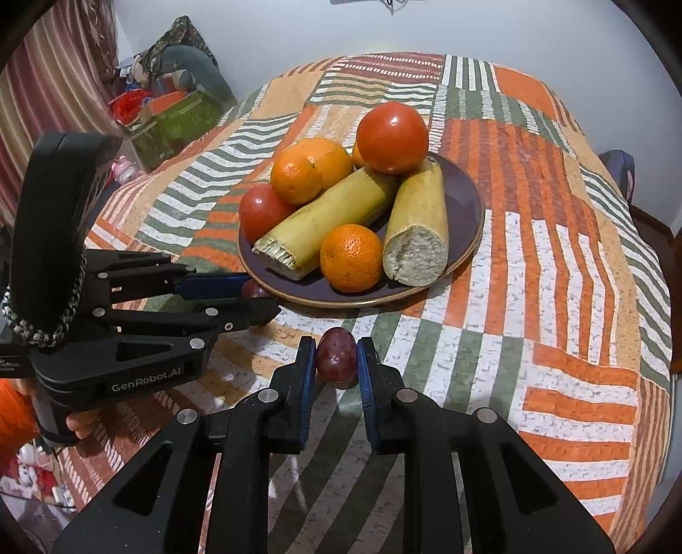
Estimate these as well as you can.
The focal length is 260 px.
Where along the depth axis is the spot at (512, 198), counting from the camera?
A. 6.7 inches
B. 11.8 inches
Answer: A.
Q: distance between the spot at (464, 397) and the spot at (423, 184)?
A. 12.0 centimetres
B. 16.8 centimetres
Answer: A.
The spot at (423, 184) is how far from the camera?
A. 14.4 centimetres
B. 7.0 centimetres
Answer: A.
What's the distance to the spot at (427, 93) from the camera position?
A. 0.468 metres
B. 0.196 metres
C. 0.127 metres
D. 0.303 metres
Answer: D.
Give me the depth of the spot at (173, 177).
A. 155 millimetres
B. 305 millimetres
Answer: B.
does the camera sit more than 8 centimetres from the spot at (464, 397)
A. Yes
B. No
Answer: A.
